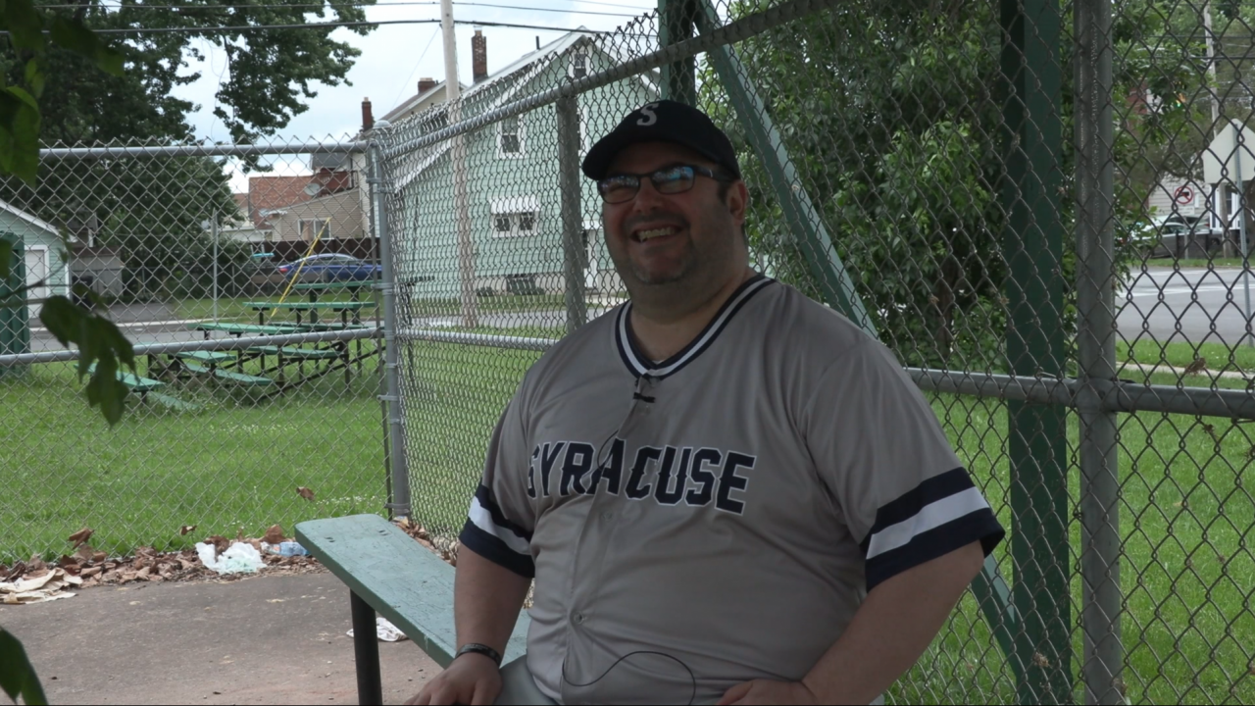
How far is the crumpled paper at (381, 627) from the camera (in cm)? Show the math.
Edge pixels: (347, 630), (407, 638)
Physical size: about 25.8 cm
Size in pixels = sqrt((407 - 347)^2 + (638 - 630)^2) = 61 px
Focal length: about 1180 px
Depth = focal length * physical size / size in pixels = 1180 * 25.8 / 61 = 499.1 cm
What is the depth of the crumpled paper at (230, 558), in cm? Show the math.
Edge pixels: (199, 558), (262, 557)
Physical size: about 34.0 cm
Size in pixels = sqrt((262 - 199)^2 + (558 - 557)^2) = 63 px
Depth = focal length * physical size / size in pixels = 1180 * 34.0 / 63 = 636.8 cm
